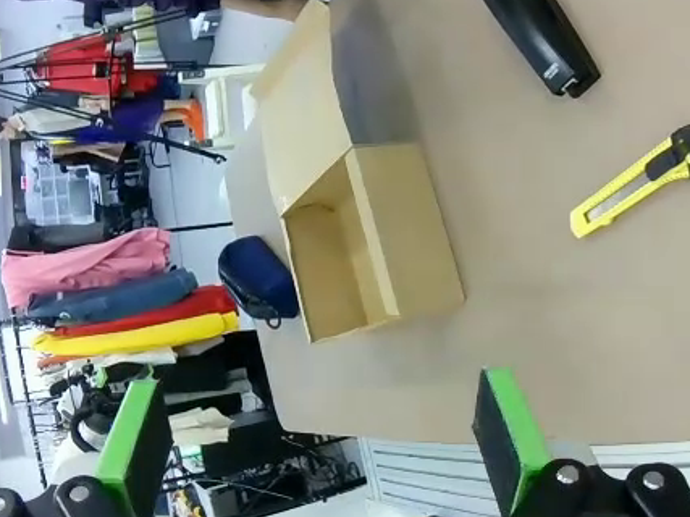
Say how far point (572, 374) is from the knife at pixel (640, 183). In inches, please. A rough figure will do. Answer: Approximately 7in
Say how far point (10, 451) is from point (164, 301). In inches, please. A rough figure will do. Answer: Approximately 216in
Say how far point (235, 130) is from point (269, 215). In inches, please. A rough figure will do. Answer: Approximately 80in
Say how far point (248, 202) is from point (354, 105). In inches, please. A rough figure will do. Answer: Approximately 19in
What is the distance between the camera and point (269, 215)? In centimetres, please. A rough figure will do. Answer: Approximately 107cm
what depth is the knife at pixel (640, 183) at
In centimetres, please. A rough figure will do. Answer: Approximately 39cm
